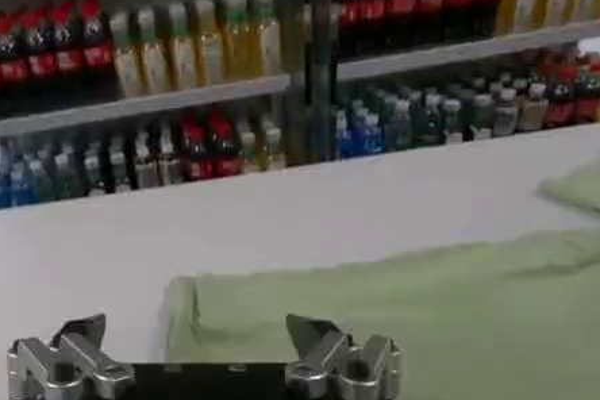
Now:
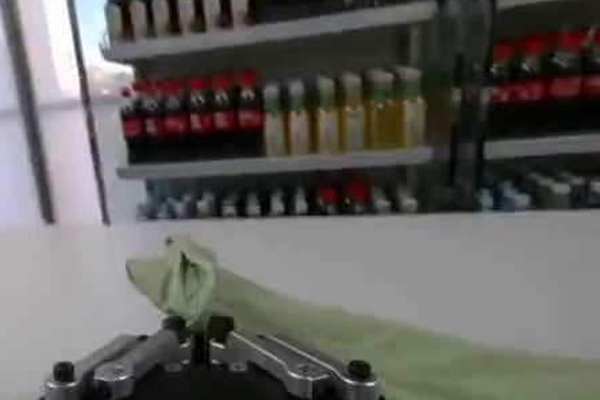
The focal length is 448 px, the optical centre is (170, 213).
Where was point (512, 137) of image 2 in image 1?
[361, 57]
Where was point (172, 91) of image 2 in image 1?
[3, 29]
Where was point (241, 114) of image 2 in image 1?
[87, 51]
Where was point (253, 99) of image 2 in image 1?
[99, 33]
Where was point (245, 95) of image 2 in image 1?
[89, 29]
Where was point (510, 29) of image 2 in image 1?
out of view
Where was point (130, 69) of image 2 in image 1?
out of view
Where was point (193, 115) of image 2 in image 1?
[33, 57]
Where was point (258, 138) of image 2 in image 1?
[111, 78]
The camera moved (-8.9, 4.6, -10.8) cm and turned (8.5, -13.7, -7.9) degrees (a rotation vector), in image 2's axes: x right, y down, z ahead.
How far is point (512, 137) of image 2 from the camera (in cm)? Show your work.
Same point in image 1: (361, 57)
Lens distortion: small
Corrected for the turn = (361, 57) rotated by (-8.5, 13.7, 7.9) degrees = (512, 149)
Parallax in y = 149 - 137 = 12 px
Pixels from centre = 149 - 213 = -64 px
Depth = (focal length · move down - pixels from centre · move ahead) / parallax = (448 · 4.6 - (-64) · (-10.8)) / 12 = (2060.8 - 691.2) / 12 = 1369.6 / 12 = 114.1 cm
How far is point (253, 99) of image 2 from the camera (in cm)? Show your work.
Same point in image 1: (99, 33)
Lens distortion: small
Corrected for the turn = (99, 33) rotated by (-8.5, 13.7, 7.9) degrees = (227, 106)
Parallax in x = 227 - 253 = -26 px
Pixels from centre = 227 - 170 = 57 px
Depth = (focal length · move right - pixels from centre · move ahead) / parallax = (448 · (-8.9) - 57 · (-10.8)) / (-26) = (-3987.2 - (-615.6)) / (-26) = -3371.6 / (-26) = 129.7 cm
